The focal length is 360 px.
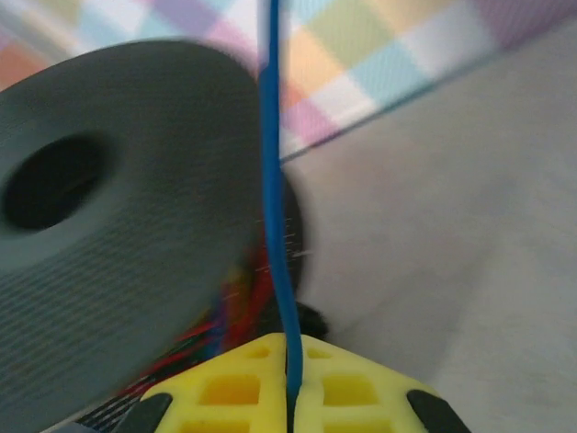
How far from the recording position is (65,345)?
0.103 metres

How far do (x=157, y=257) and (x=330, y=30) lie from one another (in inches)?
18.18

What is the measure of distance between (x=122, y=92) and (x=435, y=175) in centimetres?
32.5

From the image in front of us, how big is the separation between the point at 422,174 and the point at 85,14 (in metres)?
0.604

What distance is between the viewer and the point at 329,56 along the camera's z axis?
0.515 meters

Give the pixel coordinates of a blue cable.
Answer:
(273, 179)

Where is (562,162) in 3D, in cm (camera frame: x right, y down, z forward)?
(22.1, -4.4, 29.1)

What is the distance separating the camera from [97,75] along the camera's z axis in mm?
182

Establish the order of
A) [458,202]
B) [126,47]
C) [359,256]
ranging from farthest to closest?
[359,256] > [458,202] > [126,47]

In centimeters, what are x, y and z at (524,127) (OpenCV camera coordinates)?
(21.9, -8.3, 33.7)

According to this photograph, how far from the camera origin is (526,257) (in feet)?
0.897

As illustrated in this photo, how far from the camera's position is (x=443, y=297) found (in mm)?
308

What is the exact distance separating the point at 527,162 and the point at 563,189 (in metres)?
0.045

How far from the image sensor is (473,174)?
0.352 metres

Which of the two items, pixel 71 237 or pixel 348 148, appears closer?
pixel 71 237

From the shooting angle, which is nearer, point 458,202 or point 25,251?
point 25,251

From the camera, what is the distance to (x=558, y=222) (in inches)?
10.61

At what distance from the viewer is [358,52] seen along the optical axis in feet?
1.622
